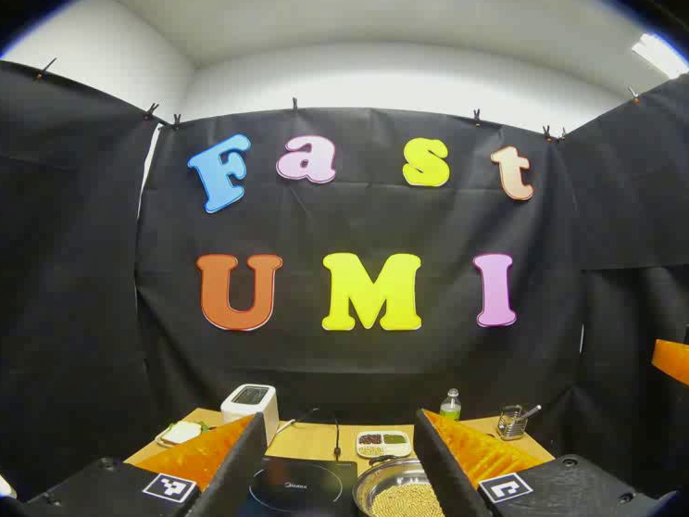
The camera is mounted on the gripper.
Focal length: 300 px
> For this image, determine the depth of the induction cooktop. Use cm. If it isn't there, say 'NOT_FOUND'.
Somewhere near 35.5 cm.
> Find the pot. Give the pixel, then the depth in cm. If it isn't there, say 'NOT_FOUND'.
(403, 496), 35.6 cm
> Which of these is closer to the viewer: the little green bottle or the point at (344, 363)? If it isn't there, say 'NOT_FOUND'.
The little green bottle is closest.
